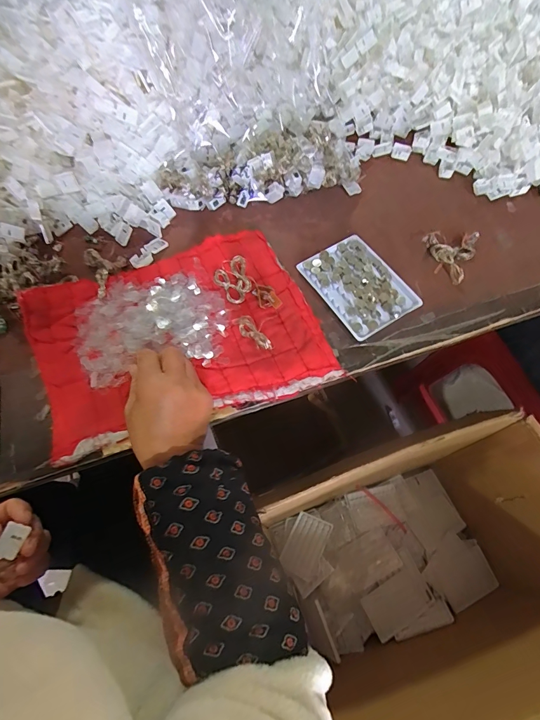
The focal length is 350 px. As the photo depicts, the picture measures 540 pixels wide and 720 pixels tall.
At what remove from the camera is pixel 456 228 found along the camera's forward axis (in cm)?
46.4

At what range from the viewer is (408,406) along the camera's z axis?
107.1cm

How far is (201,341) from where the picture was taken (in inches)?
15.84

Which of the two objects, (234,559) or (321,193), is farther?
(321,193)

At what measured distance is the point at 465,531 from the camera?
2.821ft

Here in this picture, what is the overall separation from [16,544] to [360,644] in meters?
0.754

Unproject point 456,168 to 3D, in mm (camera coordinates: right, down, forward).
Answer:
(268, -276, 510)

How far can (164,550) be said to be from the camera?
11.34 inches

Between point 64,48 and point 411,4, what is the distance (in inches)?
20.23

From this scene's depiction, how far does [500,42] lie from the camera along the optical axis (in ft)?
1.694

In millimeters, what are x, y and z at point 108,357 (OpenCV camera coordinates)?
(-182, -3, 401)

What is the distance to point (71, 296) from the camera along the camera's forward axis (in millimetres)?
428

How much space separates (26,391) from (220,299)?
0.796 feet

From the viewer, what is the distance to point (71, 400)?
0.382m

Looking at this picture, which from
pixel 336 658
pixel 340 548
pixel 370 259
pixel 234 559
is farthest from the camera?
pixel 340 548

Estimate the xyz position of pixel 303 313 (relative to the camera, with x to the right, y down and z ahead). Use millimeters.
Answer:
(40, -54, 413)

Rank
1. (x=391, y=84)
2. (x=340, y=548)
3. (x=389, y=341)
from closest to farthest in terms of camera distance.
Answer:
(x=389, y=341), (x=391, y=84), (x=340, y=548)

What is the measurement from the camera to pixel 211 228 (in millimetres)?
500

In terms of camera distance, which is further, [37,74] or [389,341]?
[37,74]

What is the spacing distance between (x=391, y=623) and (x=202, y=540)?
72.4 centimetres

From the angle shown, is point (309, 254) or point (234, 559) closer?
point (234, 559)

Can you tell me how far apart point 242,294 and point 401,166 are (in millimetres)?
327

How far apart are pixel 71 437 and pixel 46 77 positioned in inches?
18.08
